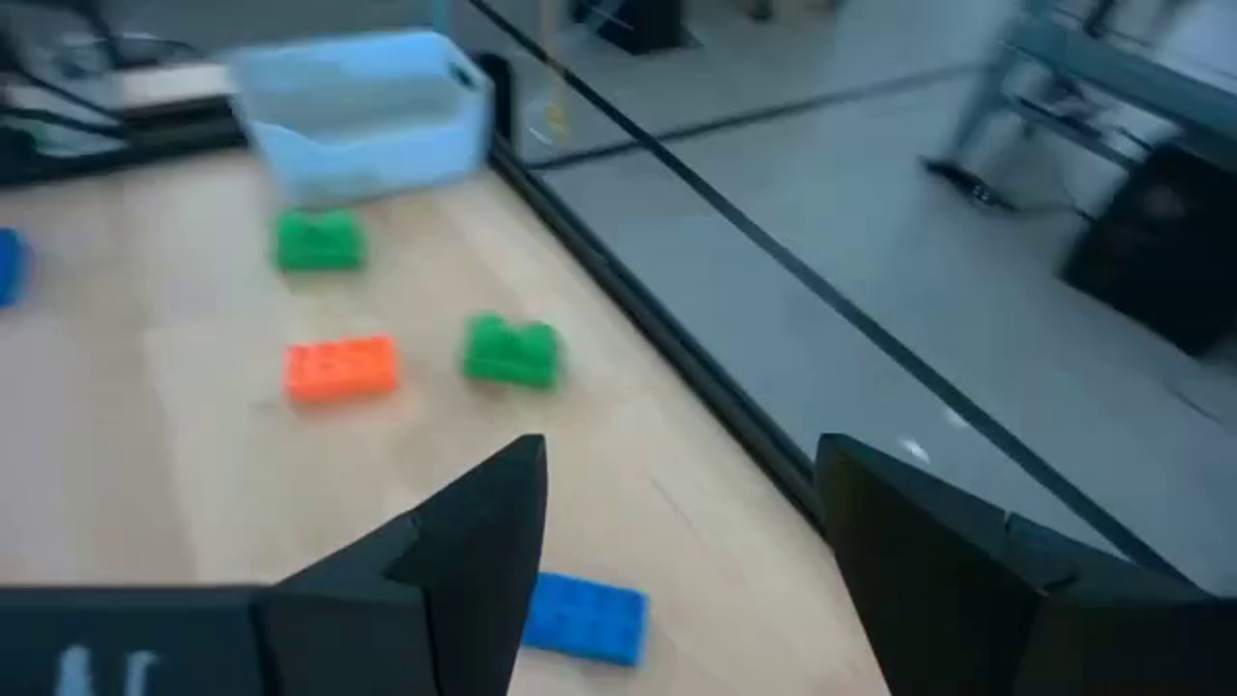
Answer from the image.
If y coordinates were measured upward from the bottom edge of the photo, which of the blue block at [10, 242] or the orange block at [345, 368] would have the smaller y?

the orange block

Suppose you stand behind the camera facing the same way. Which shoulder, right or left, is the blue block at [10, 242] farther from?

right

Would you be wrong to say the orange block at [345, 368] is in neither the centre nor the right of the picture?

no

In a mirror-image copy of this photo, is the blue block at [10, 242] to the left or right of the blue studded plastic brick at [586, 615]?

right

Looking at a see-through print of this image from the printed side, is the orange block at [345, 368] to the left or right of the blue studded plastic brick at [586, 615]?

left

